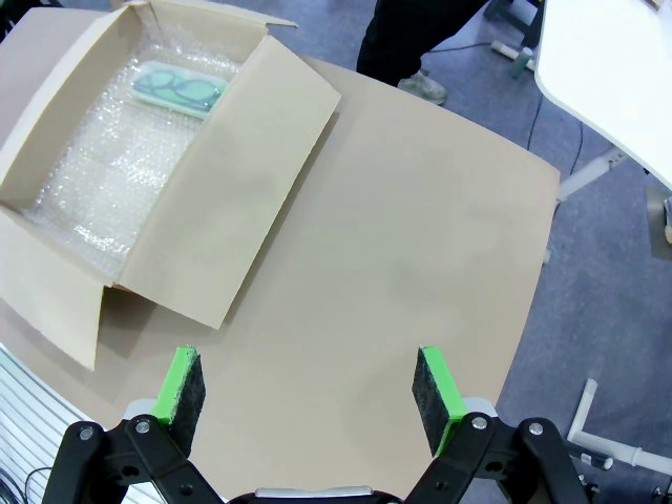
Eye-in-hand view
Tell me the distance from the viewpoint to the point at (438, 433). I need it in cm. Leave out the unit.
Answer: 10.3
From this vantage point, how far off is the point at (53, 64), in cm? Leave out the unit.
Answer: 51.0
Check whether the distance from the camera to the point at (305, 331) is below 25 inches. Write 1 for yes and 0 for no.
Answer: 1
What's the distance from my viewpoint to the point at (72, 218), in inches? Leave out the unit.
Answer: 17.5
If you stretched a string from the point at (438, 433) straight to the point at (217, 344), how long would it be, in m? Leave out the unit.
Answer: 0.374
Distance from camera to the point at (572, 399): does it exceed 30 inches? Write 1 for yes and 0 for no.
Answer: 1
